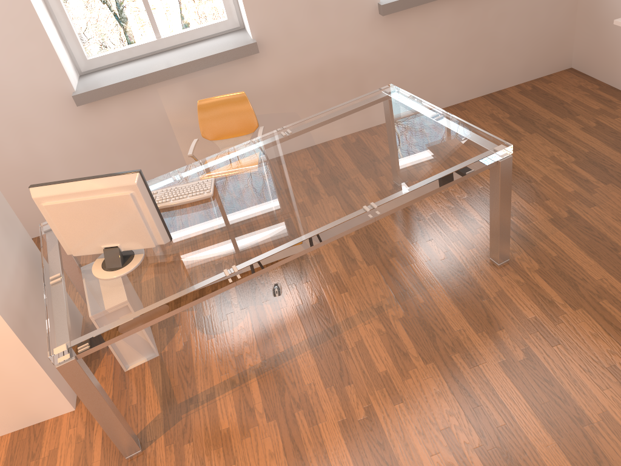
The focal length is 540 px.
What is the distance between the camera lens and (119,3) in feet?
17.8

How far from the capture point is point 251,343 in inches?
115

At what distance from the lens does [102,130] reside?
3.97 metres

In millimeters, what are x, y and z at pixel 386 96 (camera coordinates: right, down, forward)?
(466, -836, 3290)

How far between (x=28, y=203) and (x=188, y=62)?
1667 mm

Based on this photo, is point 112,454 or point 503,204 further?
point 503,204

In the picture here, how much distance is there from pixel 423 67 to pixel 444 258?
1.93 meters

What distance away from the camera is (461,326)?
108 inches

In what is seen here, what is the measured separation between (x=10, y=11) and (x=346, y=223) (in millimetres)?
2678

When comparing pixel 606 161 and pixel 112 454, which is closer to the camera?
pixel 112 454

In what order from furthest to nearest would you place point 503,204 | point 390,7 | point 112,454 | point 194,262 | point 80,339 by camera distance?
1. point 390,7
2. point 503,204
3. point 112,454
4. point 194,262
5. point 80,339

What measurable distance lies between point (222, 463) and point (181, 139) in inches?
101

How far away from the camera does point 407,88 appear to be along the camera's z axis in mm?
4439

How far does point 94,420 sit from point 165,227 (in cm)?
113

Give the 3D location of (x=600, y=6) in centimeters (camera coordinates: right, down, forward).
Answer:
(226, -176, 420)

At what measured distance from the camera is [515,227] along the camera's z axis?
10.6 ft

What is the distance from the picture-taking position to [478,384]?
2.45 metres

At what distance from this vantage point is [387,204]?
7.96 ft

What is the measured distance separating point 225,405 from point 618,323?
193 cm

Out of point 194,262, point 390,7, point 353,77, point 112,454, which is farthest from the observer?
point 353,77

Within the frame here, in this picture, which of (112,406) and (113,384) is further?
(113,384)

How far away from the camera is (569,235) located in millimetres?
3093

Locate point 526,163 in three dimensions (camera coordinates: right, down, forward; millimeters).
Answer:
(1503, -483, 3739)
